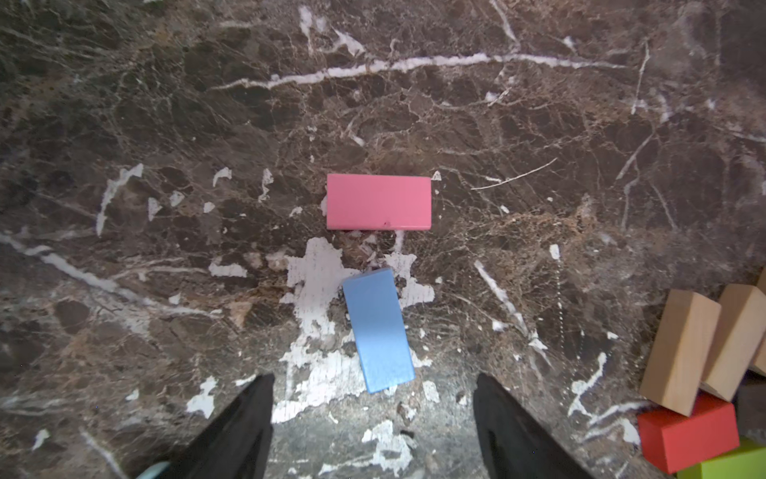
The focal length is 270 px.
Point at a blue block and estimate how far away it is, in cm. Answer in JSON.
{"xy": [368, 290], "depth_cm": 14.9}
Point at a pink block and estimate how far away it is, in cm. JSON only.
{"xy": [371, 202], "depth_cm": 15.0}
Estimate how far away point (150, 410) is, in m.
0.148
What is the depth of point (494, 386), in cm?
8.5
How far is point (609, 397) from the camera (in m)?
0.186
